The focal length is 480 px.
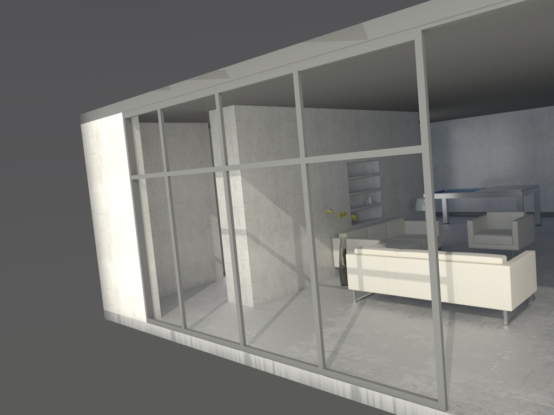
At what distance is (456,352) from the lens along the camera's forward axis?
4.10 m

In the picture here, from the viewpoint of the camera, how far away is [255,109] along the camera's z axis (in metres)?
6.03

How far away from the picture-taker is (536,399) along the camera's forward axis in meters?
3.23

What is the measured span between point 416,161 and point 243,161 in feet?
14.4

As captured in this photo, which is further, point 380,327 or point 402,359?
point 380,327

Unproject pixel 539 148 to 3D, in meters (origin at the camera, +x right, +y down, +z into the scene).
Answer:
(6.01, -1.36, 10.98)

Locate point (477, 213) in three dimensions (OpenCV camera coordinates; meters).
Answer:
(5.07, 0.16, 12.14)

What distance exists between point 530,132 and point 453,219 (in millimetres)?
2665

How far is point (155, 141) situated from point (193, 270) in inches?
79.5

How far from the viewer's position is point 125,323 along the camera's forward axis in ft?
20.1

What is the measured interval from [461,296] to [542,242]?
438 cm

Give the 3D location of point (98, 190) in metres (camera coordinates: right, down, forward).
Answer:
(-2.30, -0.22, 6.18)

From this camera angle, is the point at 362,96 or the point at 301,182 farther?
the point at 301,182

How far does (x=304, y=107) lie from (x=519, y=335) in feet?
12.8

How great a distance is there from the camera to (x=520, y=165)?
37.1 ft

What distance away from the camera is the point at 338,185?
728 centimetres

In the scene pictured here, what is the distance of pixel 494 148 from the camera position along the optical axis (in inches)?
459

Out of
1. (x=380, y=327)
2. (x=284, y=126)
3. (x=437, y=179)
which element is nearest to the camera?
(x=380, y=327)

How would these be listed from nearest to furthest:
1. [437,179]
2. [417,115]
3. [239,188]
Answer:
[239,188] → [417,115] → [437,179]

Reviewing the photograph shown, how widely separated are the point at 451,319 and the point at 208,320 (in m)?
2.68

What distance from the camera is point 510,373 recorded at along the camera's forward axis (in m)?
3.63

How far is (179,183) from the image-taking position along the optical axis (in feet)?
23.5
